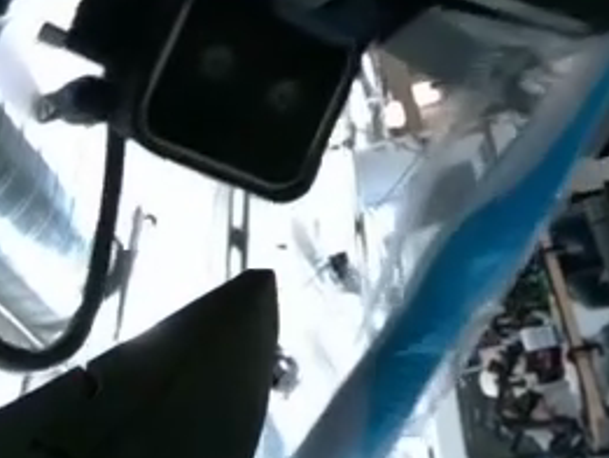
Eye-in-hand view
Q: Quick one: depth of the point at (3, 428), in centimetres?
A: 6.8 cm.
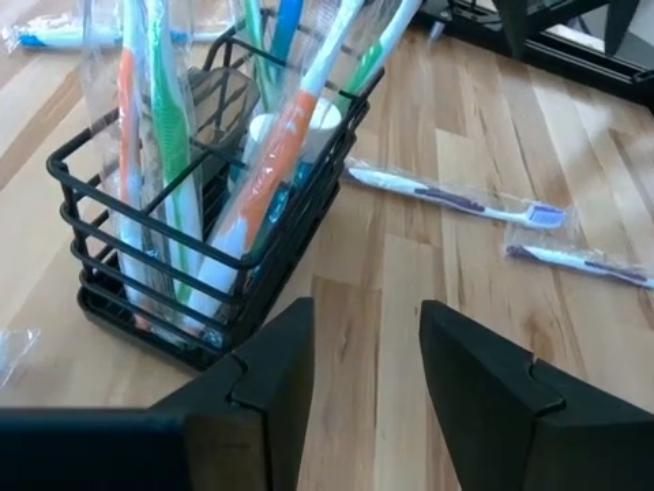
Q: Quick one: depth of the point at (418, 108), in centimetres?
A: 40.9 cm.
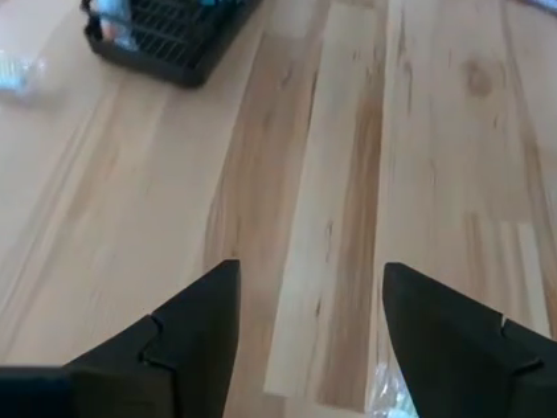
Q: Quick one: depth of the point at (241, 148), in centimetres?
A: 24.5 cm.
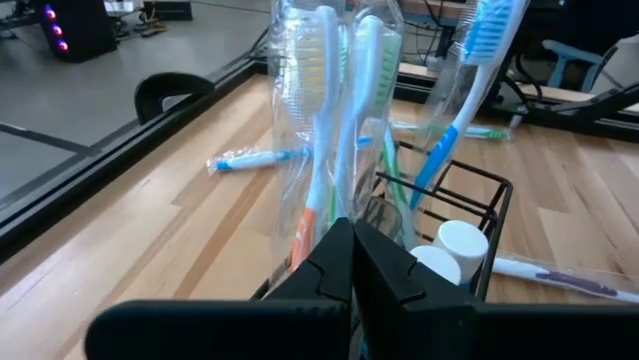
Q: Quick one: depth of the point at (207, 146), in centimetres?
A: 36.4 cm.
